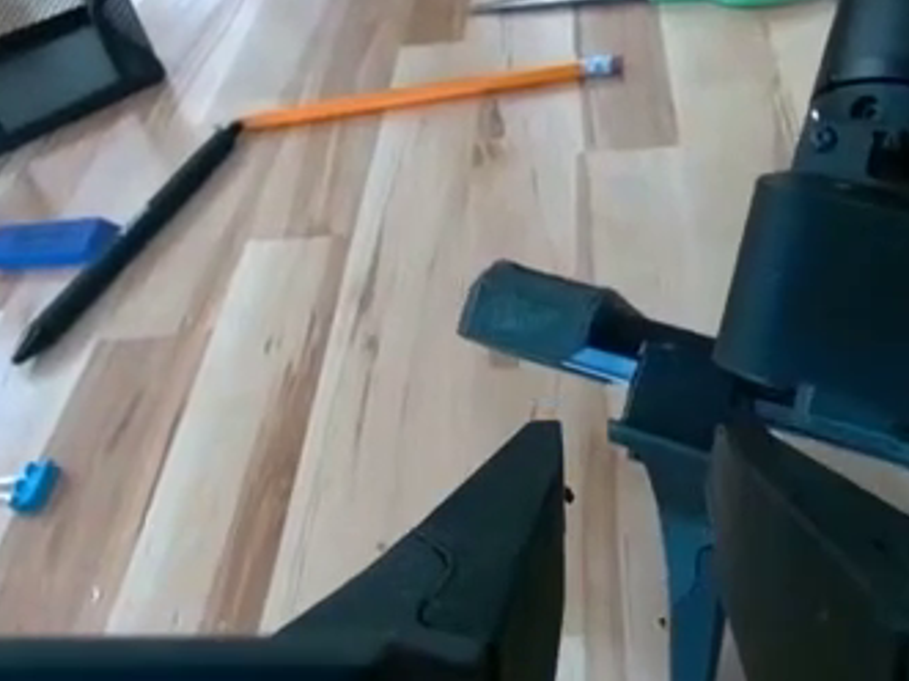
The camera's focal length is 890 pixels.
Should the camera pan right to bring the blue clip to the centre of the shot?
Options: no | yes
no

Rejecting the object shown higher in the frame, which of the small blue block at (48, 243) or the blue clip would be chosen?
Options: the blue clip | the small blue block
the blue clip

Should a hand pushing the blue clip toward the gripper rest on its left side, camera's view?
Options: yes | no
yes

